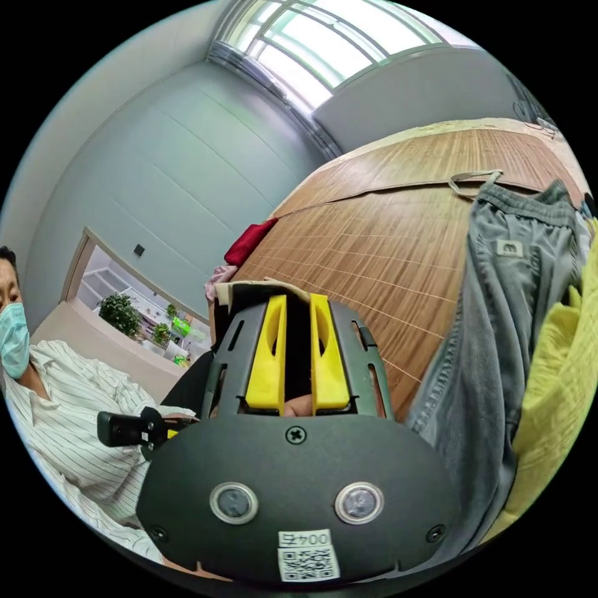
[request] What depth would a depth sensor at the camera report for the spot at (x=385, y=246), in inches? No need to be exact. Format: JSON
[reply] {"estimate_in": 14}
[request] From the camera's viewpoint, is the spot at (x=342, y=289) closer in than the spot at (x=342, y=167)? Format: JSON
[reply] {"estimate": true}
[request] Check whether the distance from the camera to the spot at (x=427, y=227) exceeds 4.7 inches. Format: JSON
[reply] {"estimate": true}
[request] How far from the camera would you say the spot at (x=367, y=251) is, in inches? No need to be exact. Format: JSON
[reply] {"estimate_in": 15}
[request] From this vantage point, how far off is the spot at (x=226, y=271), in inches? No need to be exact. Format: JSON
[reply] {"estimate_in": 43}
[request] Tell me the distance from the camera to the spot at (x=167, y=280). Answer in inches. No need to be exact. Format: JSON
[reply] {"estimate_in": 64}
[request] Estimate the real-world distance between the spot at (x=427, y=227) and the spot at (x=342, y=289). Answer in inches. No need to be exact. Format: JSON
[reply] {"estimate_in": 9}
